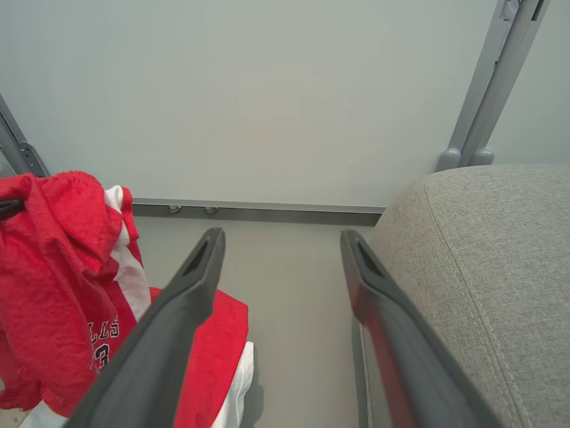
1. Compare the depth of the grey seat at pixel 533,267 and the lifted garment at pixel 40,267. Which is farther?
The grey seat is the more distant one.
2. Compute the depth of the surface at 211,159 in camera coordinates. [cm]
About 65.3 cm.
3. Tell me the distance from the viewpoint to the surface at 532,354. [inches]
Roughly 7.3 in from the viewpoint.
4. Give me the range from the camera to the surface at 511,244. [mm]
That's 246 mm.
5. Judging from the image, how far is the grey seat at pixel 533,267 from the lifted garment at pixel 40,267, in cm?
~35.0 cm
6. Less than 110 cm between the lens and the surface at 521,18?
Yes.
